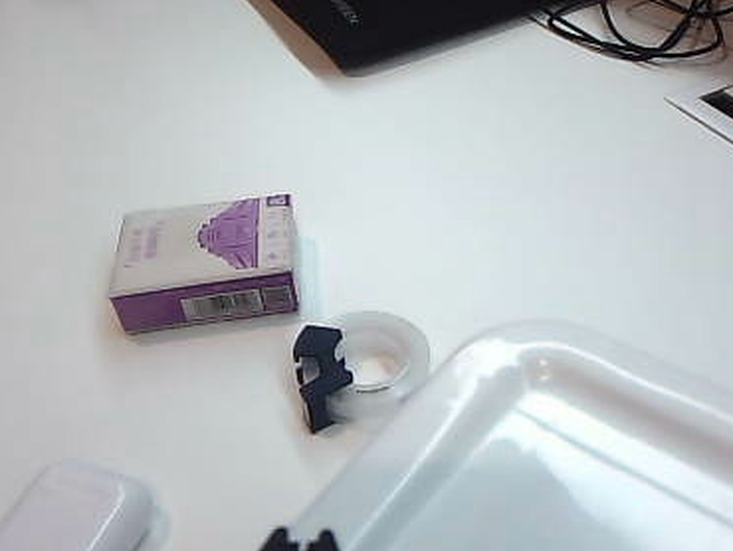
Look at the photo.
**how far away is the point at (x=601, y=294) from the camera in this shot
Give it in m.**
0.368 metres from the camera.

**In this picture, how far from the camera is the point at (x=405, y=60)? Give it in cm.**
Close to 52.8 centimetres.

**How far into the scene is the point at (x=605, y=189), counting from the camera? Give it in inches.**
I'd estimate 16.5 inches.

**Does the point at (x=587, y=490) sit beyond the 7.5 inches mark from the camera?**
Yep

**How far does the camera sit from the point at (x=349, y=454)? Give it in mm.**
The camera is 323 millimetres from the point at (x=349, y=454).

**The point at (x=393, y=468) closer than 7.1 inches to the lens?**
Nope

